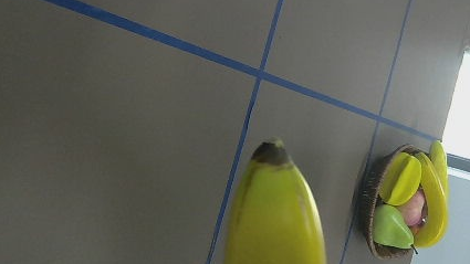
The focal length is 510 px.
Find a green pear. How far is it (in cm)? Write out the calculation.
Pixel: (390, 231)
Endpoints: (373, 226), (408, 226)
Span in the image = 408 - 373 = 35 px
Actual span ≈ 6.7 cm
Depth = focal length · actual span / span in the image = 510 · 6.7 / 35 = 97.6 cm
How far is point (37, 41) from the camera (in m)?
0.432
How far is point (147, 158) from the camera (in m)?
0.550
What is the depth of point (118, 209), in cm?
53.2
